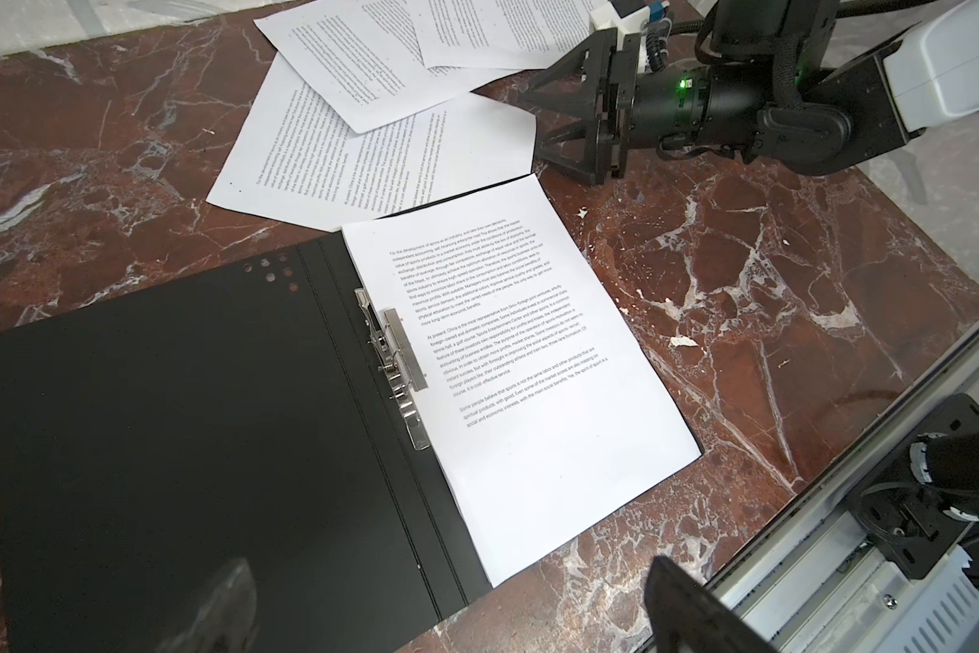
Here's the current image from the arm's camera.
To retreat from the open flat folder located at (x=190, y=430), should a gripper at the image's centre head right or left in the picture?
right
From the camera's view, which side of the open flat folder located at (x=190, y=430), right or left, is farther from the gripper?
left
